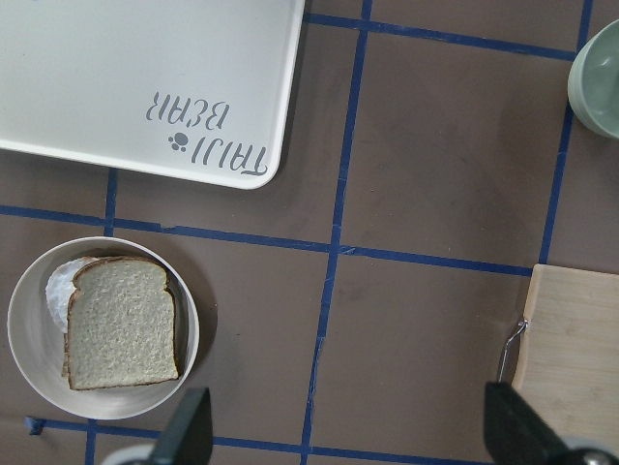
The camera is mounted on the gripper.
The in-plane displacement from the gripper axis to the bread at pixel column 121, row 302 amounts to 21 cm to the left and 4 cm down.
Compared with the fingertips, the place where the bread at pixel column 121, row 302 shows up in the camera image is higher.
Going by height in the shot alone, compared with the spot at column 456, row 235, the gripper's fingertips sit lower.
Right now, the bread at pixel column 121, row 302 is 37 cm from the gripper tips.
